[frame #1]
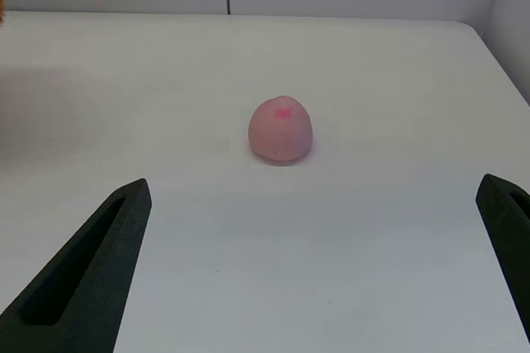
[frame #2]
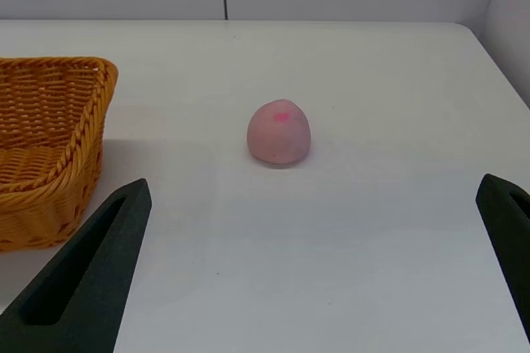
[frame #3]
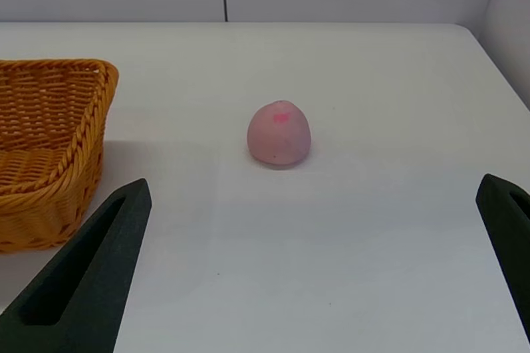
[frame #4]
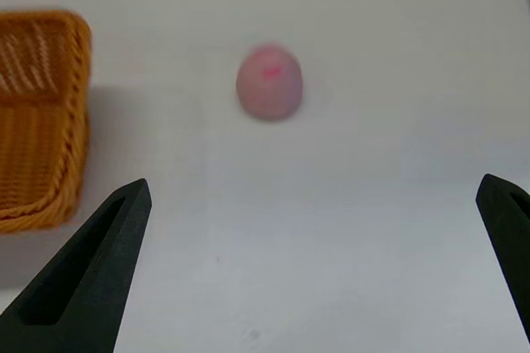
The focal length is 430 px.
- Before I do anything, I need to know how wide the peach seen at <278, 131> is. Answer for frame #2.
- 0.058 m
